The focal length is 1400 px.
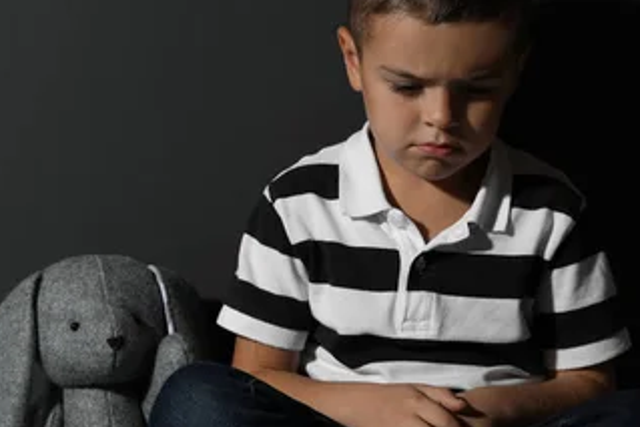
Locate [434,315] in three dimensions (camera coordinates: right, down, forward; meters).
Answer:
(0.11, 0.10, 1.37)

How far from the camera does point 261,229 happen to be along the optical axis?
4.63 ft

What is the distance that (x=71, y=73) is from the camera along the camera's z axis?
5.06ft

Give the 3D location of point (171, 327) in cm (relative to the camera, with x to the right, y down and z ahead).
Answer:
(-16, 12, 146)

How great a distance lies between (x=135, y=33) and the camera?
1.54 meters

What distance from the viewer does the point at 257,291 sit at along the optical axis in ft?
4.60

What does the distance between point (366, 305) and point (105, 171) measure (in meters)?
0.36

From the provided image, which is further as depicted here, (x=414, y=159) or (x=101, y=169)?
(x=101, y=169)

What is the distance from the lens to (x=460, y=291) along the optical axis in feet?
4.50

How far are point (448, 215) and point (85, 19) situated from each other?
46 cm

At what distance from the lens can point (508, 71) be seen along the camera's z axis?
129cm

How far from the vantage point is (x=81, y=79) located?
1.54 metres

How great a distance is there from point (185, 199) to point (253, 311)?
0.70 ft

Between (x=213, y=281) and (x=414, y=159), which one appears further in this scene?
(x=213, y=281)

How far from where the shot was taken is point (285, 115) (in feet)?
5.09

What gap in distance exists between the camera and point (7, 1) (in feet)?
5.03

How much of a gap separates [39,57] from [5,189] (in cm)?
15

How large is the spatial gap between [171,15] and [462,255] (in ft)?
1.41

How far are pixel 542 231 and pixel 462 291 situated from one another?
103 mm

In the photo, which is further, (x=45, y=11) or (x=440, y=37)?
(x=45, y=11)

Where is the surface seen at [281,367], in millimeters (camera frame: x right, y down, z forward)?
(-39, 157, 1415)
